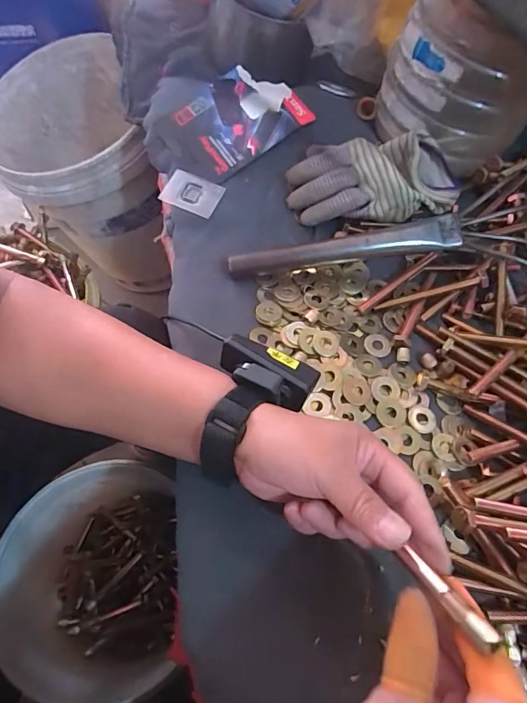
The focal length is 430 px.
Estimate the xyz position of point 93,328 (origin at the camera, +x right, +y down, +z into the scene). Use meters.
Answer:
(-0.126, -0.017, 0.316)

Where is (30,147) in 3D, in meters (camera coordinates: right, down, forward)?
(-0.433, -0.380, 0.797)

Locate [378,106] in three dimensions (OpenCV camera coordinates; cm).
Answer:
(13.1, -27.8, 48.6)

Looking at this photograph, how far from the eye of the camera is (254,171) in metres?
0.47

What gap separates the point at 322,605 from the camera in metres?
0.30

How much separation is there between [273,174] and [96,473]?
44.0 cm

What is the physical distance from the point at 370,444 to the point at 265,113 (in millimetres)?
381

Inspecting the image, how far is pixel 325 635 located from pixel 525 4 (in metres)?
0.51

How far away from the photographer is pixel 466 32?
0.38 meters

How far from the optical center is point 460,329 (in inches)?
15.88

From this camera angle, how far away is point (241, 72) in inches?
18.70

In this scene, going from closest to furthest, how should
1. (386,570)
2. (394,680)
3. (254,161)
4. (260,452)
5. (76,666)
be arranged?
(394,680) < (260,452) < (386,570) < (254,161) < (76,666)

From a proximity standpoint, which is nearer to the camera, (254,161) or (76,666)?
(254,161)

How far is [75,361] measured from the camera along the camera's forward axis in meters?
0.30

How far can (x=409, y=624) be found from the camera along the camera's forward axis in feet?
0.69

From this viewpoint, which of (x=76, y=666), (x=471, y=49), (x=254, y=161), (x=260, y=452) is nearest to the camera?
(x=260, y=452)

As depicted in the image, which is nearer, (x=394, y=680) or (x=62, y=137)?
(x=394, y=680)

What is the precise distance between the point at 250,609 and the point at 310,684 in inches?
2.23

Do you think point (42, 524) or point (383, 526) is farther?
point (42, 524)

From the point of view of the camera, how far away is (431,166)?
461 millimetres

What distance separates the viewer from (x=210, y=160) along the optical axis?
0.46 meters

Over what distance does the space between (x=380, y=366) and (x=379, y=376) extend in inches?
0.43

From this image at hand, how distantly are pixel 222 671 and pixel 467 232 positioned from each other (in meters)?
0.41
